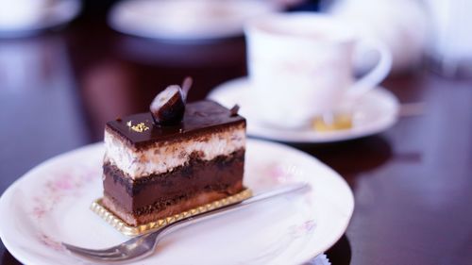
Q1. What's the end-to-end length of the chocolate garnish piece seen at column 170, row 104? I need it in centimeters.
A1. About 3.0 cm.

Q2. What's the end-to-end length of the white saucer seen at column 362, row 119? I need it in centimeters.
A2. About 13.0 cm.

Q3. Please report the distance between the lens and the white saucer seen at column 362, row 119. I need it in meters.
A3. About 0.667 m.

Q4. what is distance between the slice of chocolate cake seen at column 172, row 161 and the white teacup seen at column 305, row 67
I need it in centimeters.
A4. About 14.9 cm.

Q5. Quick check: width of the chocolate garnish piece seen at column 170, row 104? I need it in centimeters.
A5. About 1.7 cm.

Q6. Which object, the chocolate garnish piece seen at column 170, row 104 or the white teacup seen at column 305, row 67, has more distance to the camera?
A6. The white teacup.

